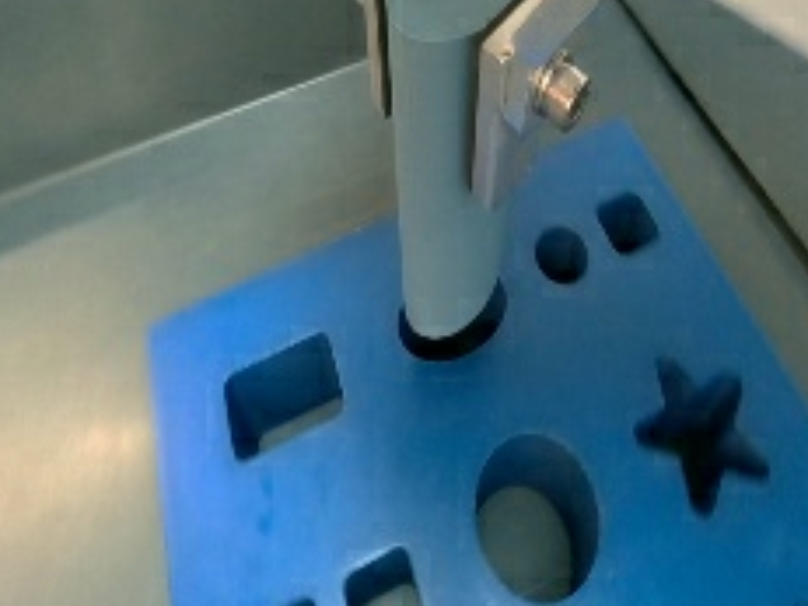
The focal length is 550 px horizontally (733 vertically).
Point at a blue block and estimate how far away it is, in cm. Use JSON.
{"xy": [281, 544], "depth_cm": 18.5}
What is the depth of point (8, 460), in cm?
25.1
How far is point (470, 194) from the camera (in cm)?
14.8
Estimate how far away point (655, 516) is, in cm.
18.4
